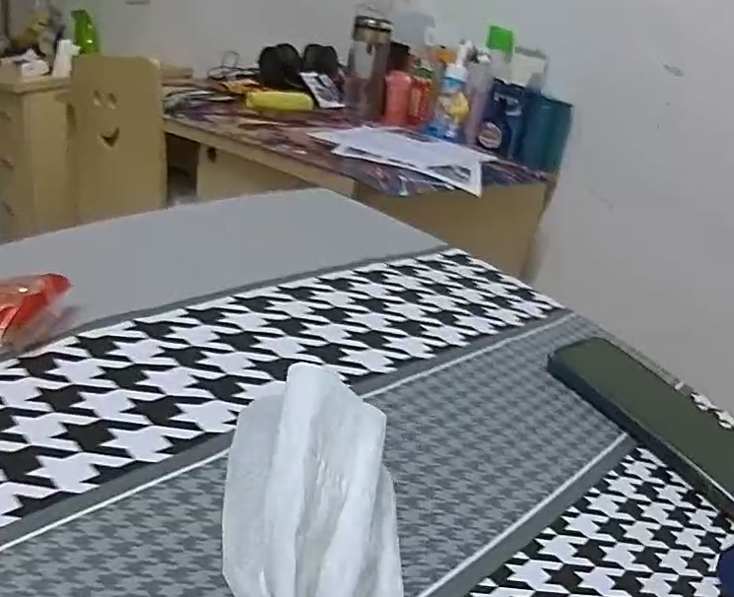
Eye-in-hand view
The picture puts the spot at pixel (516, 97) at a depth of 42.8 inches.
The spot at pixel (551, 162) lies at roughly 43.5 inches from the camera.
Measured point to point, the spot at pixel (516, 97) and the spot at pixel (672, 328) are 19.8 inches apart.
In this image, the depth of the spot at pixel (517, 79) is roughly 43.9 inches.
